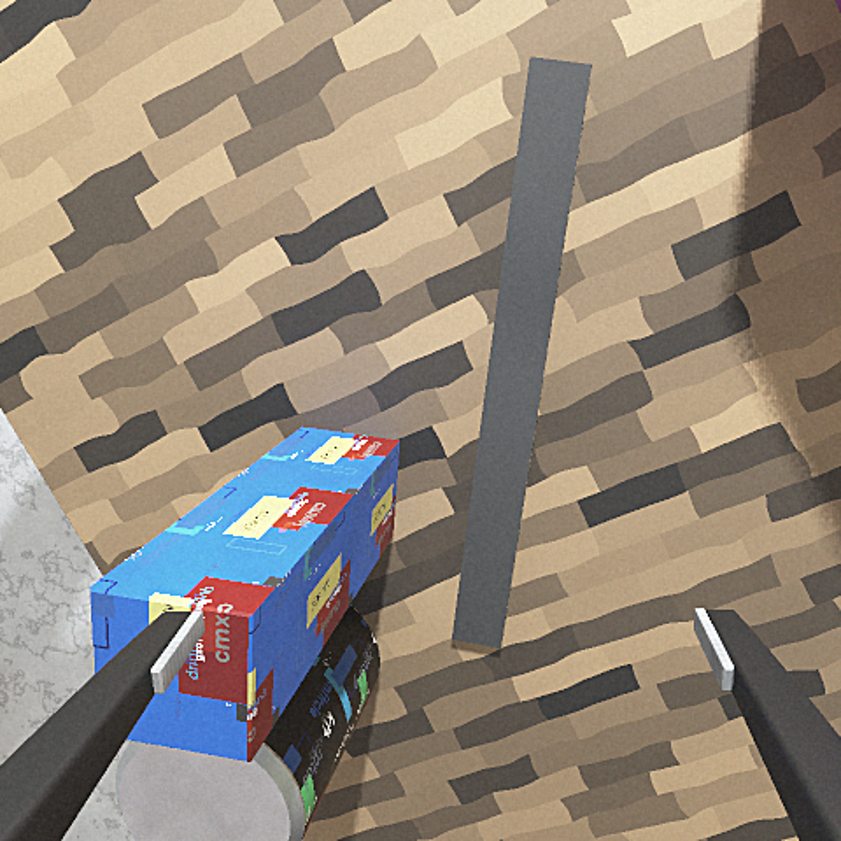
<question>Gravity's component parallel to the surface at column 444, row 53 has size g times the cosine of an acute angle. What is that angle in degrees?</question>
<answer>90</answer>
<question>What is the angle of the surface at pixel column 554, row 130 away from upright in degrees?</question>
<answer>90</answer>
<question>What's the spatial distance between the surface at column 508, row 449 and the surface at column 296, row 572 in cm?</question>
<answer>13</answer>
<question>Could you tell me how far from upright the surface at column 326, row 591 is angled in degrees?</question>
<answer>0</answer>
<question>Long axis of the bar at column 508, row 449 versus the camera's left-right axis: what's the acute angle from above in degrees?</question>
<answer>84</answer>
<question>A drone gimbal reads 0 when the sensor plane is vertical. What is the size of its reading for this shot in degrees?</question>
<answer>70</answer>
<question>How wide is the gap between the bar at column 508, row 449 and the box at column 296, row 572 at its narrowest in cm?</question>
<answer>3</answer>
